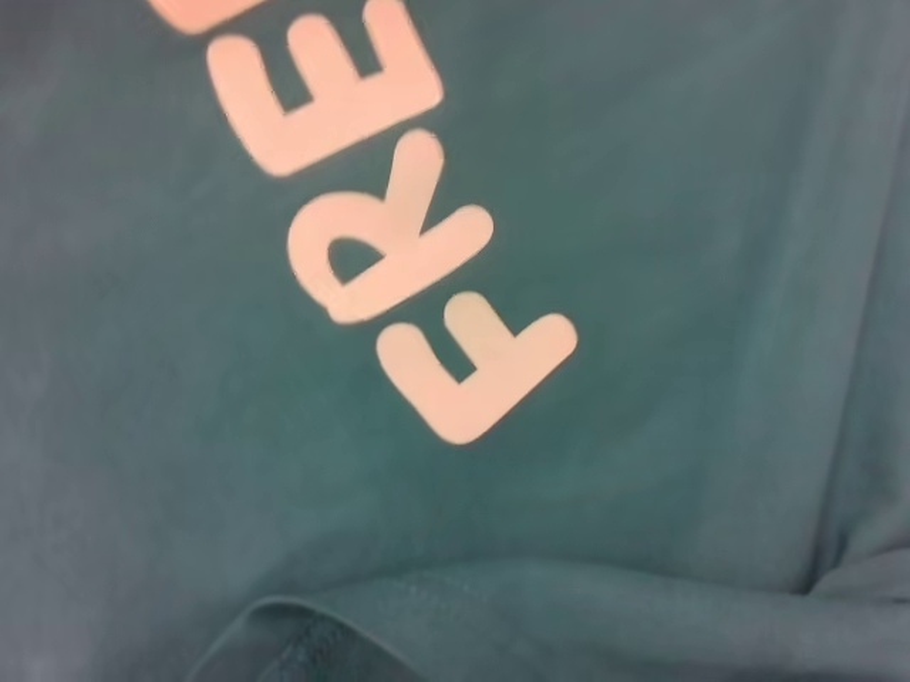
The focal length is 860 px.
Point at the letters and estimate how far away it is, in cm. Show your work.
Location: (413, 270)
Edges: (355, 192), (423, 289)
Size in the image = sqrt((423 - 355)^2 + (289 - 192)^2) = 118 px
Real size ≈ 2.8 cm
Depth = focal length * real size / size in the image = 860 * 2.8 / 118 = 20.4 cm
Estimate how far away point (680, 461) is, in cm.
22.5
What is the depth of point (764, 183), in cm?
24.7
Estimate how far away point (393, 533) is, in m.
0.198
